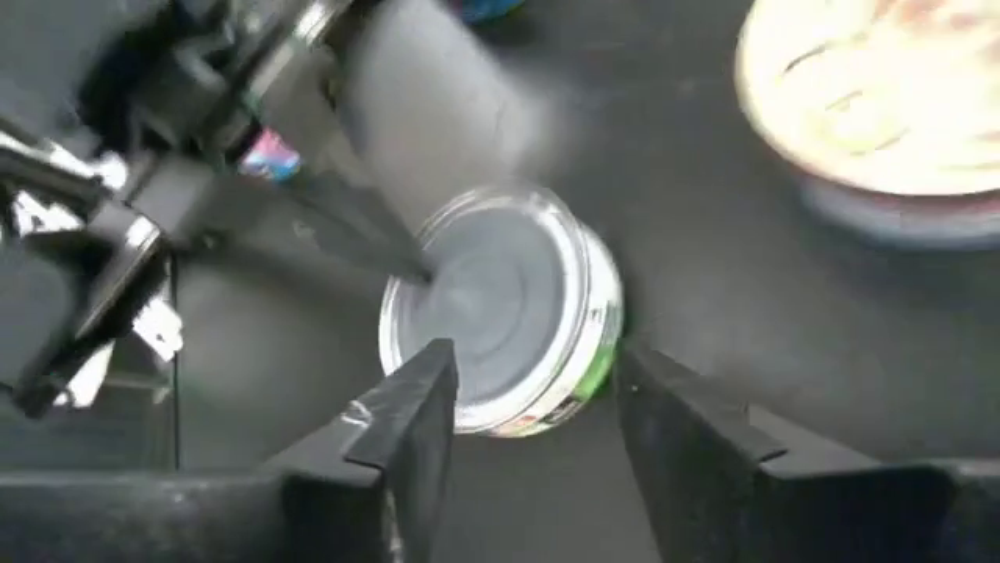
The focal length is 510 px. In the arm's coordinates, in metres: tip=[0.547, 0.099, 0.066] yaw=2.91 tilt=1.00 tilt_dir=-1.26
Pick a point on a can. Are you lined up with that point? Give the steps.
Can: at (560, 365)
Spot straight below the gripper: (669, 416)
Offset right in the image ≈ -0.018 m
Offset up in the image ≈ 0.012 m
Image right, in the arm's axes = (cos(yaw), sin(yaw)) = (cos(2.91), sin(2.91)) = (-0.973, 0.230)
Image up, in the arm's axes = (-sin(yaw), cos(yaw)) = (-0.230, -0.973)
Move = offset right × image right + offset up × image up = -0.018 × (-0.973, 0.230) + 0.012 × (-0.230, -0.973) = (0.015, -0.016) m
Goal = tip + move = (0.547, 0.099) + (0.015, -0.016) = (0.562, 0.083) m
Length of the move = √(0.015² + (-0.016)²) = 0.022 m
Lined up (within 0.02 m)? 0.022 ≥ 0.02, so no
